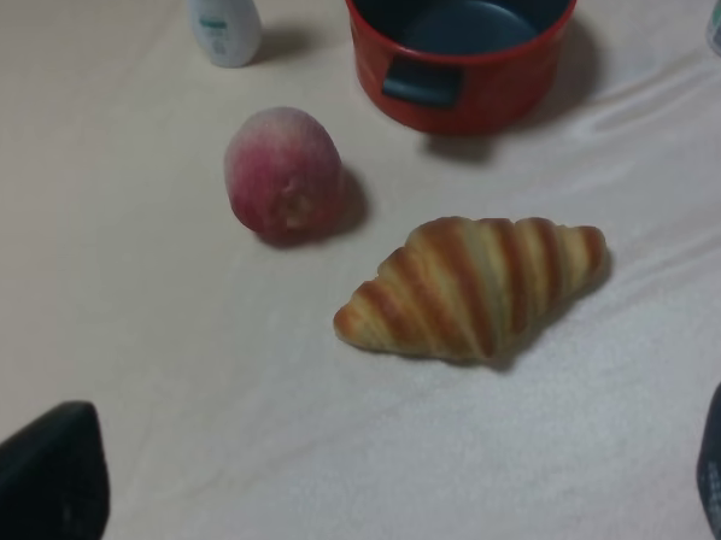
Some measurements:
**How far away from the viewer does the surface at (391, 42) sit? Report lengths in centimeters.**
About 43 centimeters.

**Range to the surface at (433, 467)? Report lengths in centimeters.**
I'd say 36 centimeters.

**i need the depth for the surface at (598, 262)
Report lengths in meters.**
About 0.40 meters.

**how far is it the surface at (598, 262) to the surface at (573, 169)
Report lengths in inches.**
roughly 3 inches

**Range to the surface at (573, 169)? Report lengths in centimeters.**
Somewhere near 46 centimeters.

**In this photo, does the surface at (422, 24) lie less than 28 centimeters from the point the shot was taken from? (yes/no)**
no

